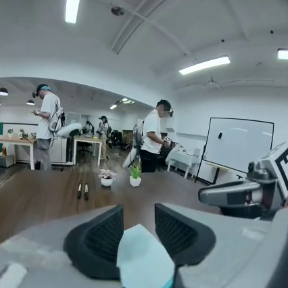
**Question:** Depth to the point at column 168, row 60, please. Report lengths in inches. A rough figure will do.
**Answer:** The depth is 99 inches.

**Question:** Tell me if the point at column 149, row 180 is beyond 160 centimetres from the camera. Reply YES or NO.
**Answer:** NO

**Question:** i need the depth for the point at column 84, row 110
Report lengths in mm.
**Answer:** Somewhere near 4664 millimetres.

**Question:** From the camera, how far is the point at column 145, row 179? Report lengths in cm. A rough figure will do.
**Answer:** Close to 68 centimetres.

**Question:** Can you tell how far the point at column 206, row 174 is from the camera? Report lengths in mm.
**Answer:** Approximately 2711 millimetres.

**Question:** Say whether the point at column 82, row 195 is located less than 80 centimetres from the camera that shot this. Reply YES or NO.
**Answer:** YES

